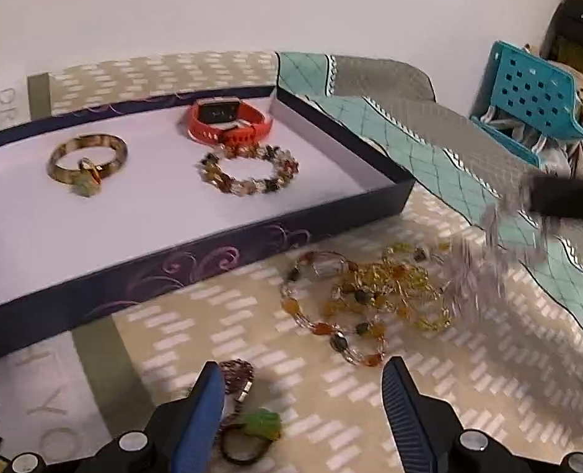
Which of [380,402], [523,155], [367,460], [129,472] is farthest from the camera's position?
[523,155]

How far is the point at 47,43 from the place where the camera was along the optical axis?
0.921ft

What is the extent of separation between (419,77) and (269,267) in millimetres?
541

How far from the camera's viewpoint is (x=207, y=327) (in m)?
0.172

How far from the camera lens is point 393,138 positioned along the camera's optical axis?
394 mm

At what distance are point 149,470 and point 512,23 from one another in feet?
3.494

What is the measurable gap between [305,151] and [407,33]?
0.415m

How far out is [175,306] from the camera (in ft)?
0.586

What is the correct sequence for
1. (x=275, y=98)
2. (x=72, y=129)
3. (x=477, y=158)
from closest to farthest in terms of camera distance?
(x=72, y=129) < (x=275, y=98) < (x=477, y=158)

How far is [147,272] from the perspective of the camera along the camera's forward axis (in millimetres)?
163

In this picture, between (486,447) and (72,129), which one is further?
(72,129)

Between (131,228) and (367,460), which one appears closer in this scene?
(367,460)

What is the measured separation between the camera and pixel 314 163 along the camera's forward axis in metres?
0.312

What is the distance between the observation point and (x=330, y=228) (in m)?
0.234

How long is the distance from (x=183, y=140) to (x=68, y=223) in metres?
0.128

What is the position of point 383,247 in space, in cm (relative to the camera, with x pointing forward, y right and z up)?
(24.5, 6.0, -0.7)

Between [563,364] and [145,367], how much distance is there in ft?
0.811

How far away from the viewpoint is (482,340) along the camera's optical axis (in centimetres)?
19.7

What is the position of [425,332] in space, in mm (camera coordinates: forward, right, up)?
(196, 74, -52)

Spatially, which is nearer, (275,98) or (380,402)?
(380,402)

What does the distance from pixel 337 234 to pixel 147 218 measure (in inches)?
4.77

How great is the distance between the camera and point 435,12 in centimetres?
57.1

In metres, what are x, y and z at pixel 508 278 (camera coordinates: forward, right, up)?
(0.248, 0.161, -0.028)
